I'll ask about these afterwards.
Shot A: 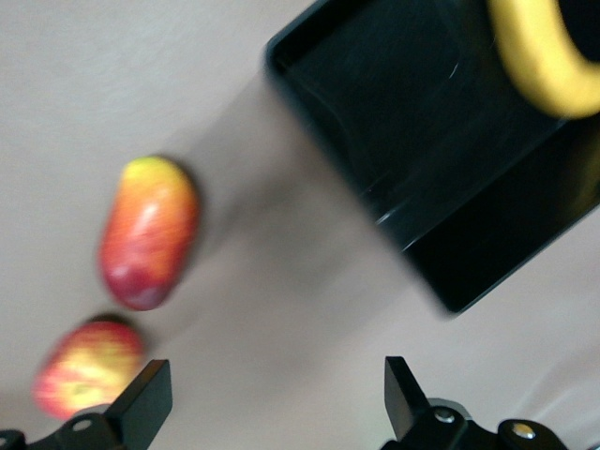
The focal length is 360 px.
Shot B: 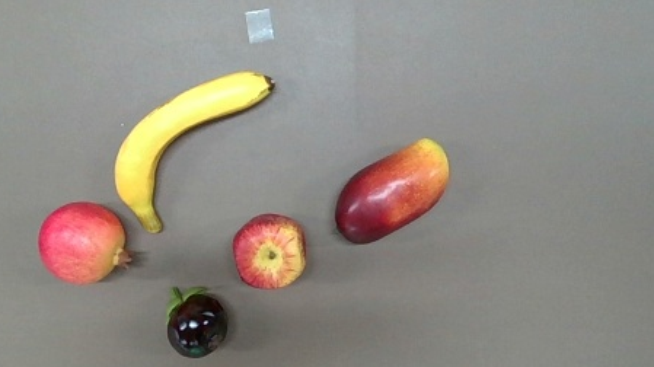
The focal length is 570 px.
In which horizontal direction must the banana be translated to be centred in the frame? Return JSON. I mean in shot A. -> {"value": "left"}
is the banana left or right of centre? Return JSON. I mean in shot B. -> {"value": "left"}
